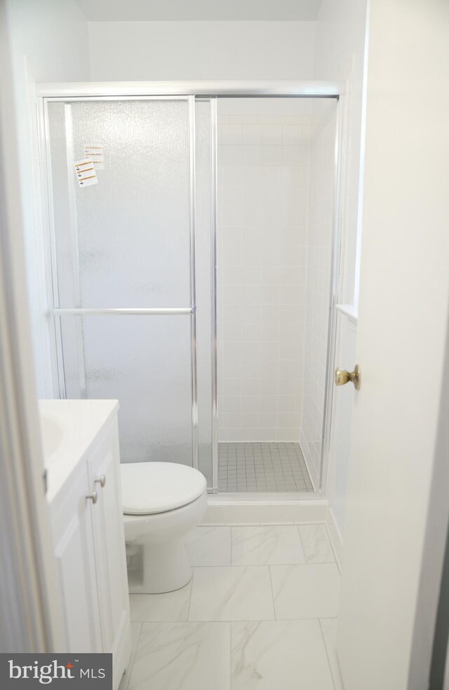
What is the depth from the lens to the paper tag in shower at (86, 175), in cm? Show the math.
Edges: (82, 160), (89, 186)
Real size parallel to the image plane ≈ 12.0 cm
Size in the image = √((89 - 82)² + (186 - 160)²) = 27 px
Focal length ≈ 490 px
Distance from the camera = focal length · real size / size in the image = 490 · 12.0 / 27 = 217.8 cm
